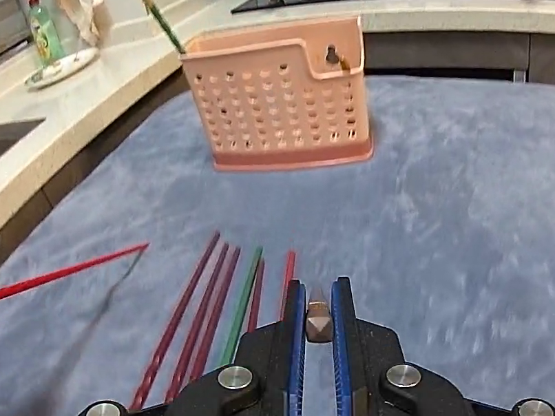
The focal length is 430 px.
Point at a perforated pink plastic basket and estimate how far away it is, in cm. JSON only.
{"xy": [280, 112], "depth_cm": 43.0}
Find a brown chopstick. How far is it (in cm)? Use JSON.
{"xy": [318, 322], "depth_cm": 11.5}
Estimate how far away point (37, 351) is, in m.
0.304
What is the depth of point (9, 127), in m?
0.655
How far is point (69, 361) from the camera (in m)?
0.294
